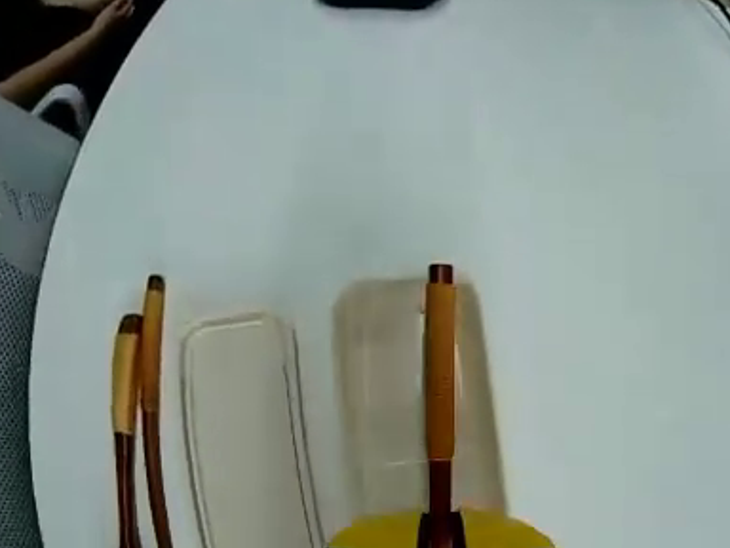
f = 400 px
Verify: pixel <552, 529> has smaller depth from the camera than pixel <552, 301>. yes
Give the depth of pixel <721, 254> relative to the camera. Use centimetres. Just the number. 14.9
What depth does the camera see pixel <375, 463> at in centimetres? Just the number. 13.6
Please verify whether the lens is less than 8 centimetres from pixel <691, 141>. no
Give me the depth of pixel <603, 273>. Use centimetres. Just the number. 15.4
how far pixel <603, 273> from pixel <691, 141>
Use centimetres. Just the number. 12.7
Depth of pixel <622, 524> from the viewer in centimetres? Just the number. 11.3
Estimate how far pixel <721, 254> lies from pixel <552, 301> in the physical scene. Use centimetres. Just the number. 11.0
